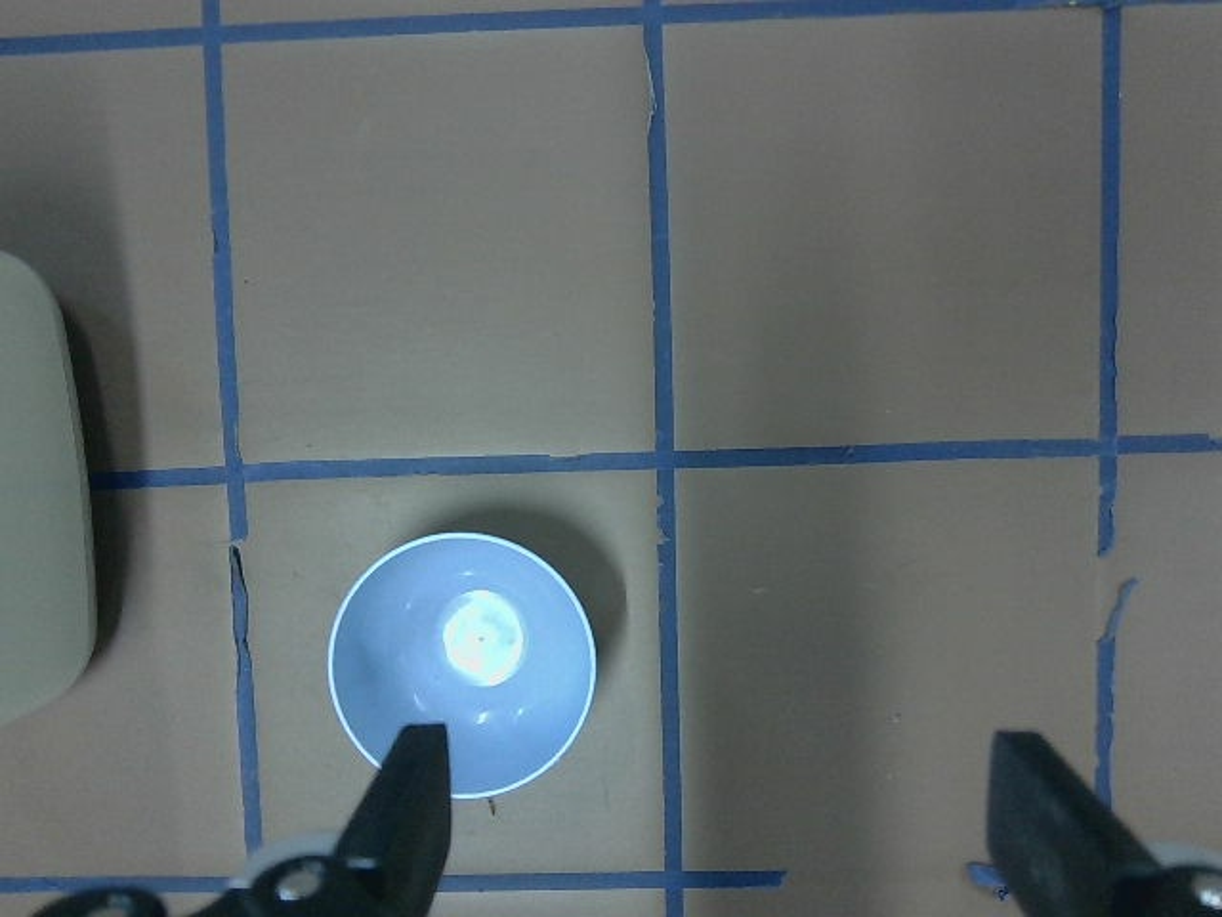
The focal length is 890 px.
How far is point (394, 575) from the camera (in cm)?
46.2
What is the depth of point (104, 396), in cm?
49.5
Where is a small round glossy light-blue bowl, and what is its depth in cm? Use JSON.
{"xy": [461, 631], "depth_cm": 49.3}
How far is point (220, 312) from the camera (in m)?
0.490
